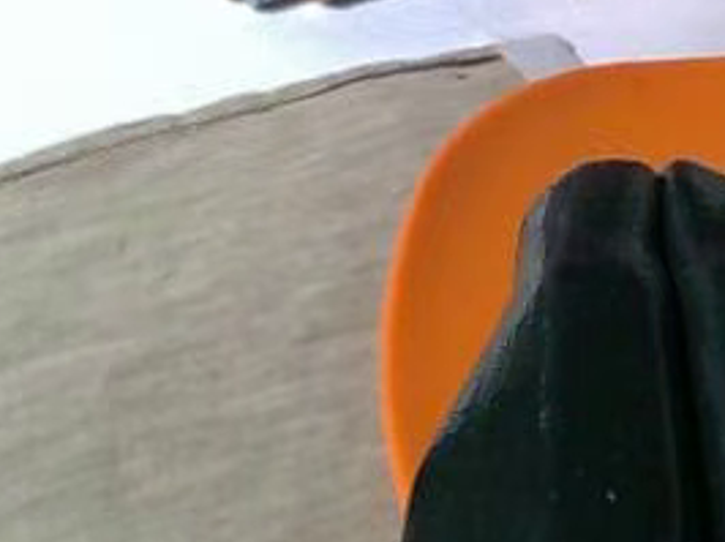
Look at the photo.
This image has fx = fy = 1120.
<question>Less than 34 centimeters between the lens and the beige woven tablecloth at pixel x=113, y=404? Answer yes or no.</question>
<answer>Yes</answer>
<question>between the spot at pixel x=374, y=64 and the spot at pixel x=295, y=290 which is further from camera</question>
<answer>spot at pixel x=374, y=64</answer>
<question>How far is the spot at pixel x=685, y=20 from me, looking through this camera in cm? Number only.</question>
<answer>35.2</answer>
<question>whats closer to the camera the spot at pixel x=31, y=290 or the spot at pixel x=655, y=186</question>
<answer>spot at pixel x=655, y=186</answer>
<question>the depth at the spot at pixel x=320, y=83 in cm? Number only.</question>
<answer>33.9</answer>
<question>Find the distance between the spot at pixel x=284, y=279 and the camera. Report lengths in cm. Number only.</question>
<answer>26.9</answer>
